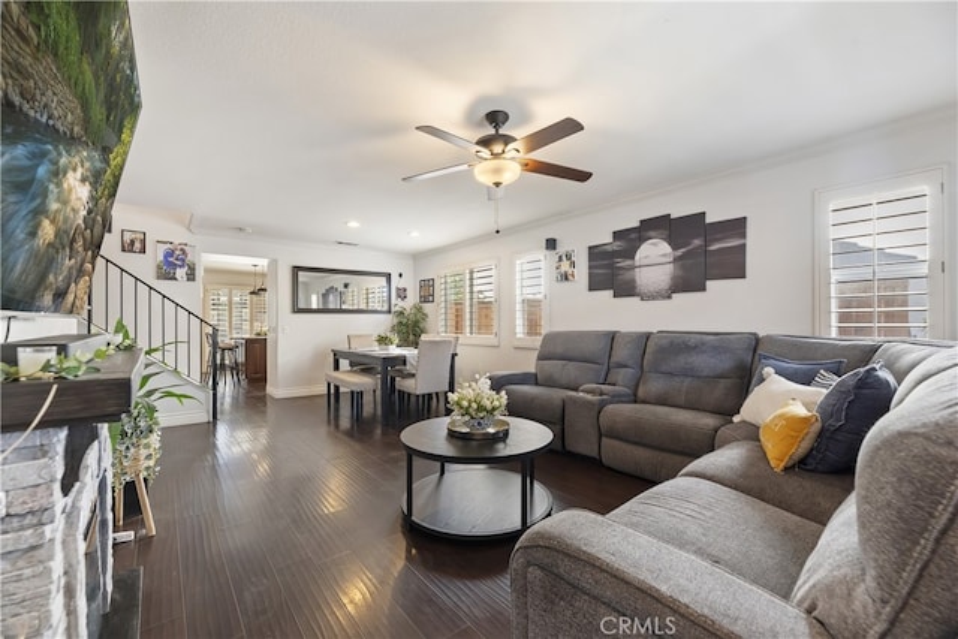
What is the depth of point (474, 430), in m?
2.330
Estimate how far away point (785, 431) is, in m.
1.706
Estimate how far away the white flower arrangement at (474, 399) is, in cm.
237.5
